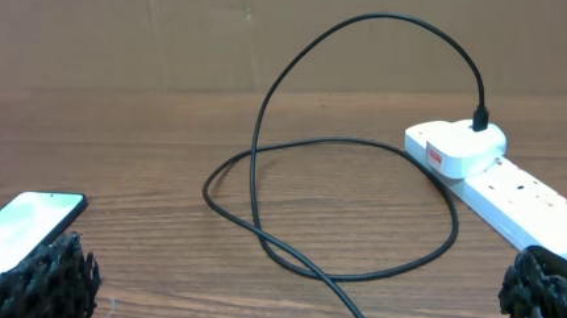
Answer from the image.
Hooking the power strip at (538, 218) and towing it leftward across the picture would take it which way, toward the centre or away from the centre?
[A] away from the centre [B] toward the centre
[B]
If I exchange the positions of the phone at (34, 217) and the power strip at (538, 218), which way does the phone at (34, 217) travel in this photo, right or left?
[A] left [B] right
[B]
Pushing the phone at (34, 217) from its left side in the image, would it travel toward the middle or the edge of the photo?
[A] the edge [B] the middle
[B]
